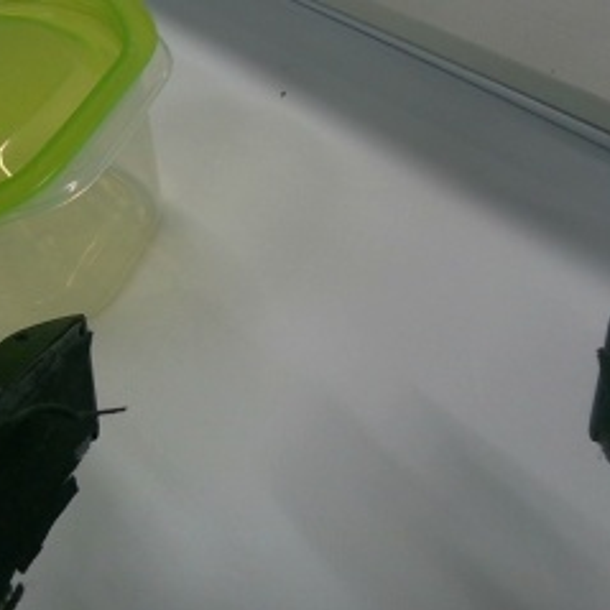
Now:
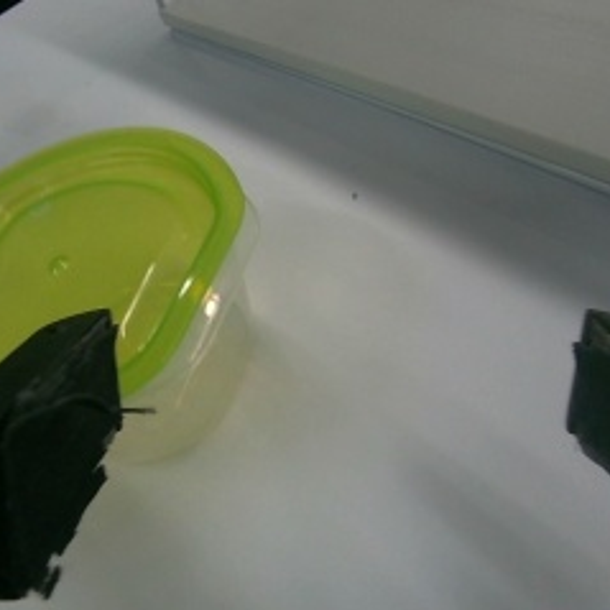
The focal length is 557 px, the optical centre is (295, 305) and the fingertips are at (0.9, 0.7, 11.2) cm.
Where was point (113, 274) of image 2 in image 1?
[0, 105]
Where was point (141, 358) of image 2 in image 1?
[12, 183]
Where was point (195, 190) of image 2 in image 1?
[103, 31]
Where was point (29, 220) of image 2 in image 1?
out of view
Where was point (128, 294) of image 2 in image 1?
[13, 125]
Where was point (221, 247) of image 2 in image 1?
[124, 81]
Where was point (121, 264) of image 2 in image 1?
[11, 96]
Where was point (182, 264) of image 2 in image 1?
[79, 101]
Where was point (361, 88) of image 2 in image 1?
out of view
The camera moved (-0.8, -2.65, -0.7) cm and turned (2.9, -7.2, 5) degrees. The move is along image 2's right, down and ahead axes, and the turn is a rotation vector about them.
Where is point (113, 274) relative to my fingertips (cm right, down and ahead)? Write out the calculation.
Match in image 1: (0, 105)
Lens distortion: small
Without the rotation = (0, 105) rotated by (-2.9, 7.2, -5) degrees = (74, 168)
Shift in y = 168 - 274 = -106 px
Pixels from centre = 168 - 305 = -137 px
Depth = (focal length × move down - pixels from centre × move ahead) / shift = (557 × (-2.65) - (-137) × (-0.7)) / (-106) = (-1476.05 - 95.9) / (-106) = -1571.95 / (-106) = 14.8 cm
Right of the camera = (x - centre x) × depth / focal length = (113 - 295) × 14.8 / 557 = -4.8 cm
Down from the camera = (y - centre y) × depth / focal length = (274 - 305) × 14.8 / 557 = -0.8 cm
From the fingertips = (right, down, depth) - fingertips = (-4.8, -0.8, 14.8) - (0.9, 0.7, 11.2) = (-5.7, -1.5, 3.6) cm
Between the fingers? no
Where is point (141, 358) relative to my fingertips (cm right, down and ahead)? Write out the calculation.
Match in image 1: (12, 183)
Lens distortion: small
Without the rotation = (12, 183) rotated by (-2.9, 7.2, -5) degrees = (89, 238)
Shift in y = 238 - 358 = -120 px
Pixels from centre = 238 - 305 = -67 px
Depth = (focal length × move down - pixels from centre × move ahead) / shift = (557 × (-2.65) - (-67) × (-0.7)) / (-120) = (-1476.05 - 46.9) / (-120) = -1522.95 / (-120) = 12.7 cm
Right of the camera = (x - centre x) × depth / focal length = (141 - 295) × 12.7 / 557 = -3.5 cm
Down from the camera = (y - centre y) × depth / focal length = (358 - 305) × 12.7 / 557 = 1.2 cm
From the fingertips = (right, down, depth) - fingertips = (-3.5, 1.2, 12.7) - (0.9, 0.7, 11.2) = (-4.4, 0.5, 1.5) cm
Between the fingers? maybe
